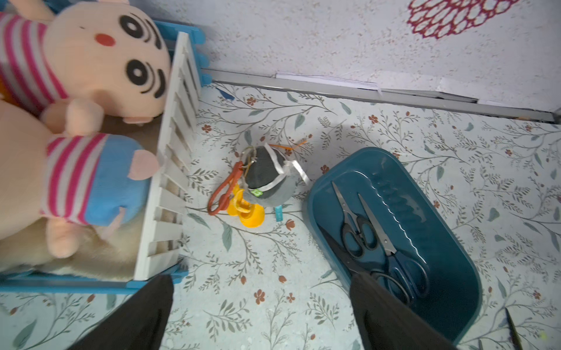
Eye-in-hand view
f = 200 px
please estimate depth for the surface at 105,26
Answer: About 186 millimetres.
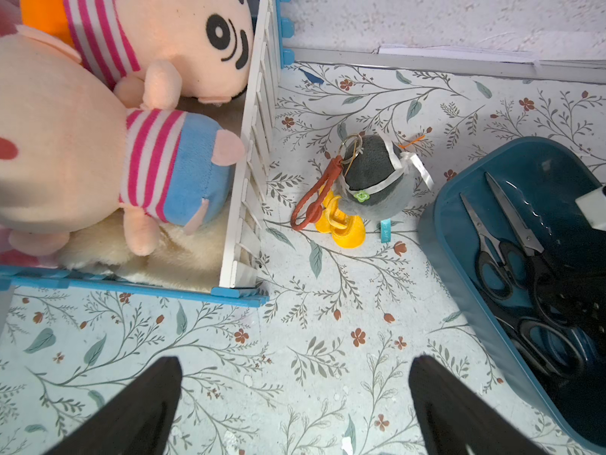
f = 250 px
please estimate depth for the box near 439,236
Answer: About 231 millimetres.
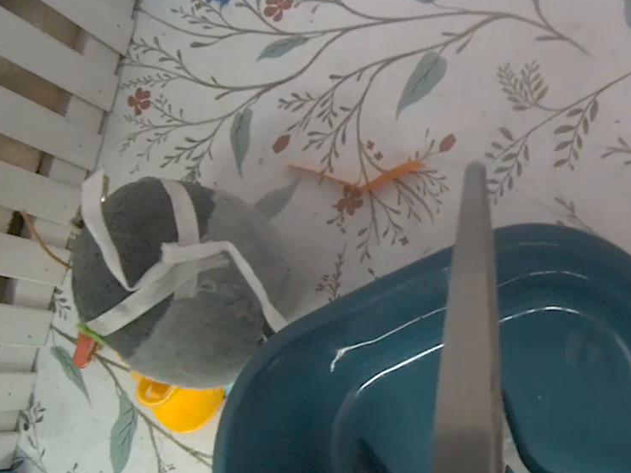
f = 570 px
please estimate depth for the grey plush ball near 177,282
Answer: About 235 millimetres.
